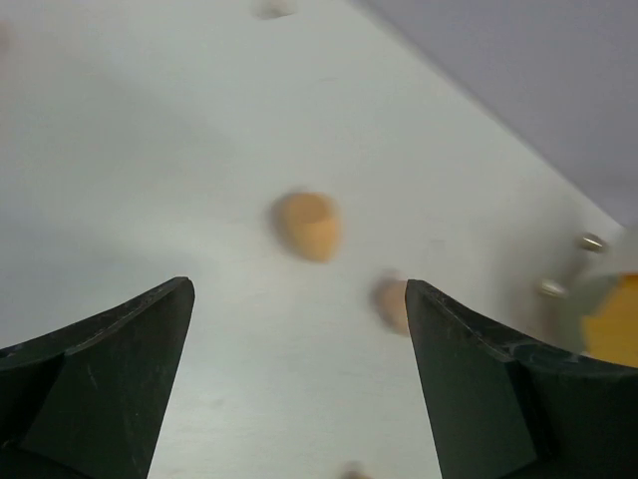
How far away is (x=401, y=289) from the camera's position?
1.134ft

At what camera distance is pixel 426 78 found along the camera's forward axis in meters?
0.38

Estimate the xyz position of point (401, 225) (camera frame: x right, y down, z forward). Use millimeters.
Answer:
(85, -17, 370)

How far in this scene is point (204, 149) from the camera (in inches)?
10.70

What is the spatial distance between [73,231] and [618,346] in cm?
45.4

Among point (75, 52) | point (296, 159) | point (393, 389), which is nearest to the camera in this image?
point (75, 52)

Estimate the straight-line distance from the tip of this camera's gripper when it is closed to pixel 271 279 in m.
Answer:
0.15

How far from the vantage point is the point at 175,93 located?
0.26 metres

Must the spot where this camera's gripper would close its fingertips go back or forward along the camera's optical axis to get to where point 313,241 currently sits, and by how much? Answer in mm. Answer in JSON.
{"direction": "forward", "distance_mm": 142}

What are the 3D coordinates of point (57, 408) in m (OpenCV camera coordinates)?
(-0.047, 0.031, 0.072)

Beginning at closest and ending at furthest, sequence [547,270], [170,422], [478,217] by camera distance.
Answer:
1. [170,422]
2. [478,217]
3. [547,270]

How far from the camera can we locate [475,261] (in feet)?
1.41

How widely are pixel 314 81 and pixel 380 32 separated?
0.09 meters

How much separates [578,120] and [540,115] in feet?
0.13

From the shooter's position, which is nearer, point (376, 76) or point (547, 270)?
point (376, 76)

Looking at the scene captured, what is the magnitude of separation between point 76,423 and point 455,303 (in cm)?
9.8

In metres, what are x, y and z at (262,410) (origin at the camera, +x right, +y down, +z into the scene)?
(-0.037, 0.128, 0.299)

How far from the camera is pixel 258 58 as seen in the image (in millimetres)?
291

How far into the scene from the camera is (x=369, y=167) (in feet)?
1.14

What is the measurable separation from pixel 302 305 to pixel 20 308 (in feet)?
0.61

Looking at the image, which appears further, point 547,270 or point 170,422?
point 547,270

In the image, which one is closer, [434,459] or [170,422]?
[170,422]

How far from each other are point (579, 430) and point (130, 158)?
25.8cm

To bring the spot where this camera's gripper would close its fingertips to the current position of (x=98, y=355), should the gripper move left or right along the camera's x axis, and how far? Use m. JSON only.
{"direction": "left", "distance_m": 0.042}

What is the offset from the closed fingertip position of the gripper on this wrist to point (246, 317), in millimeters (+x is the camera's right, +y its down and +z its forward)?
(-43, 38, 141)

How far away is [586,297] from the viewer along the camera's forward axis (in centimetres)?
52.8

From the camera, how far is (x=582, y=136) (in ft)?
1.51
